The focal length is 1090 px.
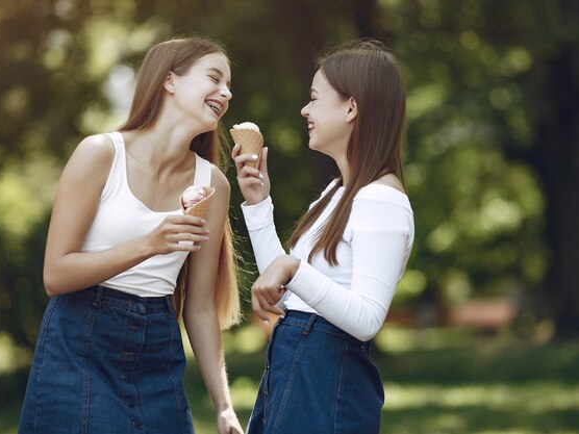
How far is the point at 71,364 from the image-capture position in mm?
3585

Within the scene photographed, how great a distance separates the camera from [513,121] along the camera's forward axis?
23.5 m

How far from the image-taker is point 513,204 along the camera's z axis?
1212 inches

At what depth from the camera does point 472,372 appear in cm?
1610

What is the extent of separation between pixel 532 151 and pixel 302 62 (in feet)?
33.0

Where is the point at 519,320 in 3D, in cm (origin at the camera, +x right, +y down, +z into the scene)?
(632, 284, 2993)

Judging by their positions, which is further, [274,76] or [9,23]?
[274,76]

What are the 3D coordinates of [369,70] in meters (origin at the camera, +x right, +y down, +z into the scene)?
(0.27, -0.49, 3.66)

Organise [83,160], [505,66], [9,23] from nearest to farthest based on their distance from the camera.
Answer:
[83,160] < [9,23] < [505,66]

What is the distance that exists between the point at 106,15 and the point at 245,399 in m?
6.70

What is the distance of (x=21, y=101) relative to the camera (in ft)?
56.0

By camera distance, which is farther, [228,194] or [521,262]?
[521,262]

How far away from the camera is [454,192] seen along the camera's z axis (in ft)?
97.9

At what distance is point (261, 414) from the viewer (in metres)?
3.66

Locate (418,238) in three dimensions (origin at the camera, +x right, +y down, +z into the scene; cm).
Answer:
(400, 68, 3383)

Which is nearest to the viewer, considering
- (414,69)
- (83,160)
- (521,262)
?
(83,160)

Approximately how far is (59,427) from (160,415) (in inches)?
13.5

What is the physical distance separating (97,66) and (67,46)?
82.5 inches

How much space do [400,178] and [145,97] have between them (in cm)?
97

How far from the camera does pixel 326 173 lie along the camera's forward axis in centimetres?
1479

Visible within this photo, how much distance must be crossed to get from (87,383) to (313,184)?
42.7ft

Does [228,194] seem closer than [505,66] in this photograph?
Yes

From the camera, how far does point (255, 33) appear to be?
17389 millimetres
